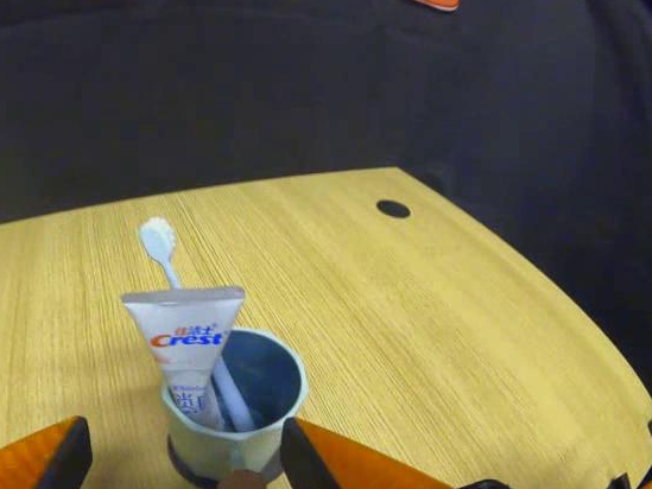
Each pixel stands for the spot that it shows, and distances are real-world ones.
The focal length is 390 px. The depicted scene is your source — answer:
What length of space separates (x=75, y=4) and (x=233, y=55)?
0.199m

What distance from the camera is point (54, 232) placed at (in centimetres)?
39.7

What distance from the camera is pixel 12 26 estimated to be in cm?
24.0

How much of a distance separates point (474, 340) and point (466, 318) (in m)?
0.037

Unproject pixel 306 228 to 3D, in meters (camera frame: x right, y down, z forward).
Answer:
(-0.025, -0.024, 0.511)

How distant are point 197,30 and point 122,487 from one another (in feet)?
1.676

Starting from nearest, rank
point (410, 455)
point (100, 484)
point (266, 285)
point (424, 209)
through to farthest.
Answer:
point (100, 484)
point (410, 455)
point (266, 285)
point (424, 209)

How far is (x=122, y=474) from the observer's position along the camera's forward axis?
19.3 centimetres

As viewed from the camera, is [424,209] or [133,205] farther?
[424,209]

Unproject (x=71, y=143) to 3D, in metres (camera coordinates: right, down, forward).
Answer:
(-0.289, -0.148, 0.364)

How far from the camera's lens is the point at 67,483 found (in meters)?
0.079

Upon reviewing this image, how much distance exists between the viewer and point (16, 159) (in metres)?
0.331

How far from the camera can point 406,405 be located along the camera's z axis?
12.74 inches

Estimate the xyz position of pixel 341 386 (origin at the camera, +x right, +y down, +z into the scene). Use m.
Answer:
(0.022, 0.139, 0.318)

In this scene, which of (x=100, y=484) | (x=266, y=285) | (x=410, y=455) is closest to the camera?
(x=100, y=484)

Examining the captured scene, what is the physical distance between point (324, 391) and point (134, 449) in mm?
166

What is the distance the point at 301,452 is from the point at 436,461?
9.16 inches

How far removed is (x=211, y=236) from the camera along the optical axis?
1.475 ft

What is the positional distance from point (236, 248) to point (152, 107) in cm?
22.3

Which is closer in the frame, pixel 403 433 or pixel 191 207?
pixel 403 433

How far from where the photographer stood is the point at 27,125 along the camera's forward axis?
1.033 ft

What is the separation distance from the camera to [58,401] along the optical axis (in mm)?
227

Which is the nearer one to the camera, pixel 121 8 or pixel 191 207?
pixel 121 8
